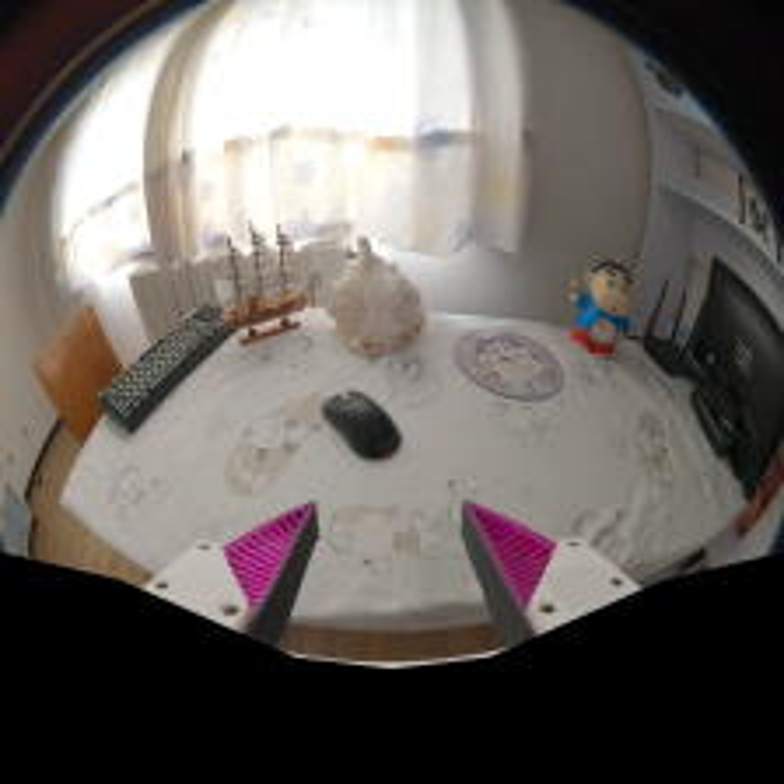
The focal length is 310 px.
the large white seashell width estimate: 7.0 in.
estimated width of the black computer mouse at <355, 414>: 2.4 in.
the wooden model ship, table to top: 4.6 in.
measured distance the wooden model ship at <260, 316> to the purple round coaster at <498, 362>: 18.1 in.
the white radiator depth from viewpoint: 30.8 in.
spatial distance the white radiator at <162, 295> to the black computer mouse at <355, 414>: 35.4 in.
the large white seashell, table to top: 5.3 in.
